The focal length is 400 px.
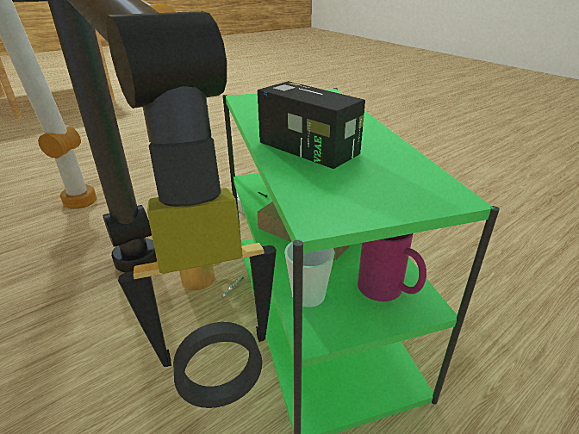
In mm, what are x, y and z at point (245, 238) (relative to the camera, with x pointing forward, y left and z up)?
(1033, 111, -54)

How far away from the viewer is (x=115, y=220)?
0.868m

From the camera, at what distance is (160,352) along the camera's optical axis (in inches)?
17.19

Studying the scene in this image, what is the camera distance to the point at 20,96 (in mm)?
2039

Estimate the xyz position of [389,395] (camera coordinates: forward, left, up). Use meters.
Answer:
(0.637, -0.162, -0.288)

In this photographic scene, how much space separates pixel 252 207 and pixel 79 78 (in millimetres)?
360

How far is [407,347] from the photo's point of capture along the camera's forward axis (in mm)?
733

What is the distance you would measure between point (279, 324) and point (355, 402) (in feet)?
0.678

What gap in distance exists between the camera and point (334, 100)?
1.702ft

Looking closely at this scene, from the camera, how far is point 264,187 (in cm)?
85.7

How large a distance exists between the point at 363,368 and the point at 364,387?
0.124ft

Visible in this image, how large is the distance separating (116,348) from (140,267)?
419mm

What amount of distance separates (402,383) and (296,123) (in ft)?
1.492

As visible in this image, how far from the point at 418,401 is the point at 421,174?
370 millimetres

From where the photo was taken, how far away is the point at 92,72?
2.289ft

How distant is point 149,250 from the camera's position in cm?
93.8

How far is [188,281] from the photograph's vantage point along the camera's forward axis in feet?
2.828

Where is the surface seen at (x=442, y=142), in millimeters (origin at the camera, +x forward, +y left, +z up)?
(1567, -614, 299)
